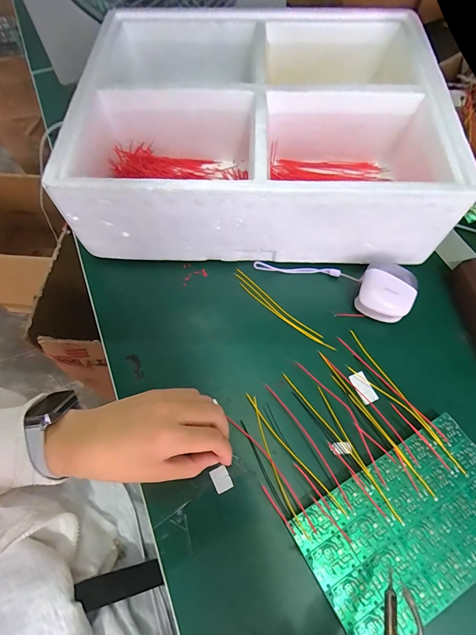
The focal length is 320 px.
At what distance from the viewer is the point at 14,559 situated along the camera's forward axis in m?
0.232

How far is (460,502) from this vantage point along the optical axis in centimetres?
24.8

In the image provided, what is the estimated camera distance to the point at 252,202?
293 mm

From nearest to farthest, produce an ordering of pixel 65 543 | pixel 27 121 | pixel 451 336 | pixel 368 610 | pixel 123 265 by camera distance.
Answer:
1. pixel 368 610
2. pixel 65 543
3. pixel 451 336
4. pixel 123 265
5. pixel 27 121

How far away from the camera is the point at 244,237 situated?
13.17 inches

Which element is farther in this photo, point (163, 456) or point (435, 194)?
point (435, 194)

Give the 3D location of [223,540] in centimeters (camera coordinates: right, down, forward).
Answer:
(-1.2, 18.2, 24.6)

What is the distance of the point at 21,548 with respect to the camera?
0.239 m

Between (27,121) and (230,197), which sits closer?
(230,197)

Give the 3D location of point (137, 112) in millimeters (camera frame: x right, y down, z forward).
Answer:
(-115, -233, 380)

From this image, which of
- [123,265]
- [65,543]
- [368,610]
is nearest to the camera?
[368,610]

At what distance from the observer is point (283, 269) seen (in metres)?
0.374

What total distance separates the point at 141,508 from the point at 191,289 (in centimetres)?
25.1

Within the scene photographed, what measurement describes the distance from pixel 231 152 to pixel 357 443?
36.7 cm

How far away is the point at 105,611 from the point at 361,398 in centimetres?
29.6

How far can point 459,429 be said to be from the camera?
27.5 centimetres

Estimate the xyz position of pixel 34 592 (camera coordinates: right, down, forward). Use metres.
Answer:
(-0.150, 0.204, 0.221)

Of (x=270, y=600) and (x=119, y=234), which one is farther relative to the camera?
(x=119, y=234)

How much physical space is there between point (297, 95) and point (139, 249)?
0.234 metres

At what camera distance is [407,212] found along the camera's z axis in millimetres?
299

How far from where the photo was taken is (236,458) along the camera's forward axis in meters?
0.279

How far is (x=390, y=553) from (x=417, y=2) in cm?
83.1

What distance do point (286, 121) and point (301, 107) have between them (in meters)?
0.021
